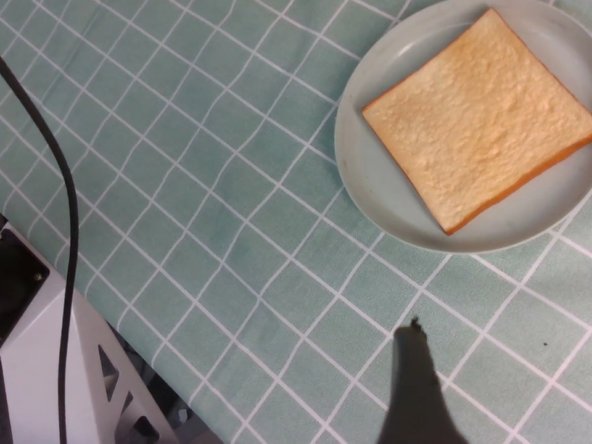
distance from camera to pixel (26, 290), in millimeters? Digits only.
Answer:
528
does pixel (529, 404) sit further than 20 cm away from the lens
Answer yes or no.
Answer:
yes
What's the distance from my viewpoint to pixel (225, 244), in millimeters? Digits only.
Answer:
457
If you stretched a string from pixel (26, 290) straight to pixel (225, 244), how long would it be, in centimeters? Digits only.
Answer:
21.2
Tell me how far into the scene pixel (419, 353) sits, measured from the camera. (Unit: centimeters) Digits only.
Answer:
9.8
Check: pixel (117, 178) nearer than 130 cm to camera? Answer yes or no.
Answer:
yes
